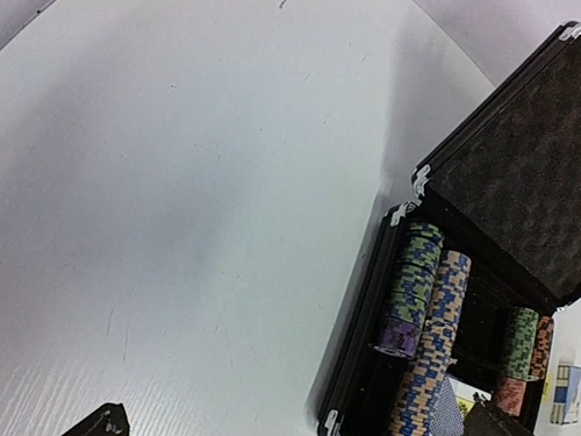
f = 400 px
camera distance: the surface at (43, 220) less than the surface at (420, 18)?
yes
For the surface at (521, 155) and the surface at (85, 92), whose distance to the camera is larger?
the surface at (521, 155)
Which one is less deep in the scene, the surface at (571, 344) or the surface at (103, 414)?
the surface at (103, 414)
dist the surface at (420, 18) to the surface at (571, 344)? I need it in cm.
54.8 cm
